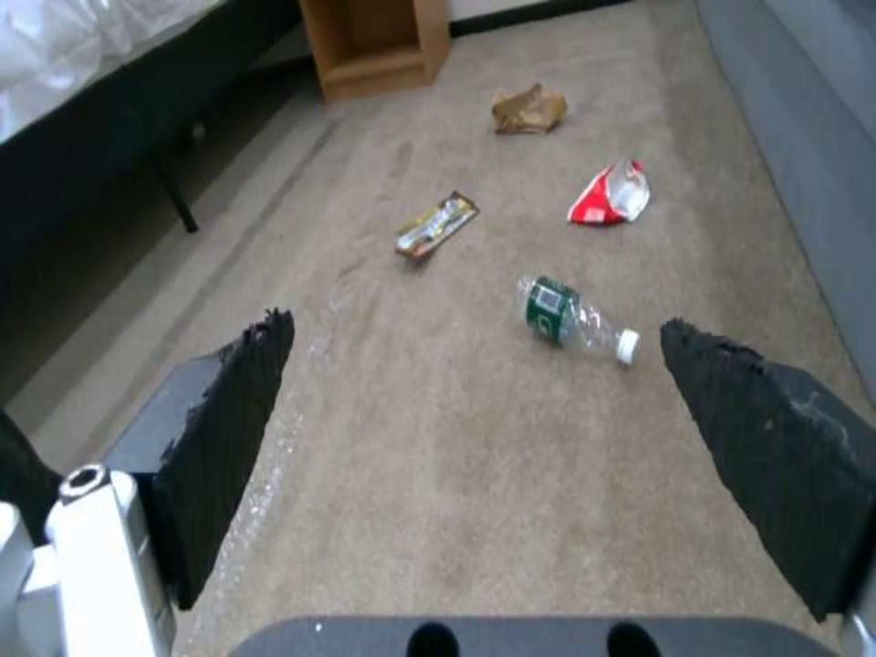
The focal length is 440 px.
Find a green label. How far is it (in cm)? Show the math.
Location: (552, 297)
Edge pixels: (529, 301), (563, 314)
Size in the image = sqrt((563 - 529)**2 + (314 - 301)**2) = 36 px
Physical size ~ 4.8 cm
Depth = focal length * physical size / size in the image = 440 * 4.8 / 36 = 58.7 cm
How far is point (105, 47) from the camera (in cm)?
87.6
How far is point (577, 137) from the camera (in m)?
1.014
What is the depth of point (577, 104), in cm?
112.4
